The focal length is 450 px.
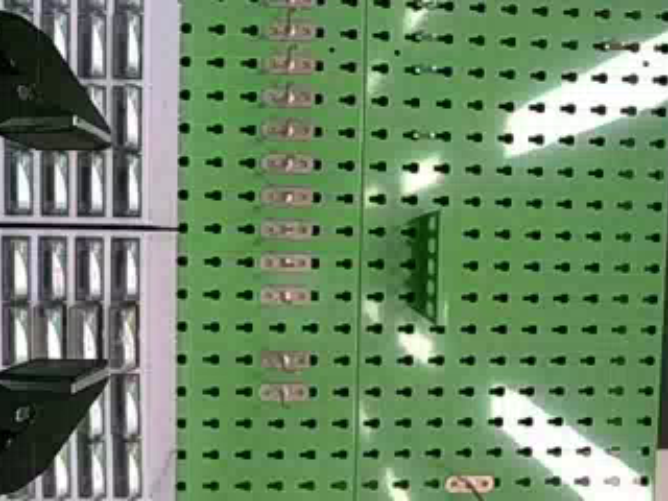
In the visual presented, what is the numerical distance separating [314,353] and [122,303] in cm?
30.0

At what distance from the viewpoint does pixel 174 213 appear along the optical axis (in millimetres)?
644

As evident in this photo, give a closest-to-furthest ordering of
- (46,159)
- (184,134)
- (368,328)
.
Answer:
1. (46,159)
2. (184,134)
3. (368,328)

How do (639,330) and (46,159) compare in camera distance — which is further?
(639,330)

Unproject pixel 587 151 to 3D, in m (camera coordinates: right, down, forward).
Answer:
(0.397, -0.156, 0.733)

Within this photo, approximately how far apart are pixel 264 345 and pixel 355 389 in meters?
0.158

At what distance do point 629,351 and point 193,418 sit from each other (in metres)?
0.700

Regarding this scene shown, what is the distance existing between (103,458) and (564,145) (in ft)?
2.583

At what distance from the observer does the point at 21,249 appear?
492 mm

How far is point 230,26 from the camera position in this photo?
0.667m

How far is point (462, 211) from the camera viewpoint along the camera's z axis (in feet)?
2.338

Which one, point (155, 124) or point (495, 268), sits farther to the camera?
point (495, 268)

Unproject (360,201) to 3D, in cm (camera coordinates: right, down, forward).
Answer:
(3.8, -7.4, 69.4)

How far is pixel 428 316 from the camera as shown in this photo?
67.4 centimetres

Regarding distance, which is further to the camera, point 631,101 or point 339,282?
point 631,101

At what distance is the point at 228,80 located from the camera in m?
0.669

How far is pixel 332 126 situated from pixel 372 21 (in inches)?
6.70

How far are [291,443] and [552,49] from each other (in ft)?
2.413

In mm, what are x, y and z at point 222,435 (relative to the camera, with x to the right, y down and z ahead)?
(-172, 284, 678)

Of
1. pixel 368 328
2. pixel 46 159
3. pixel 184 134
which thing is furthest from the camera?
pixel 368 328

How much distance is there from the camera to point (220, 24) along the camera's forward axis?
2.183 ft

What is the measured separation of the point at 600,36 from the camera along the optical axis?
0.730 meters

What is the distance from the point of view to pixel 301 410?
0.692 m
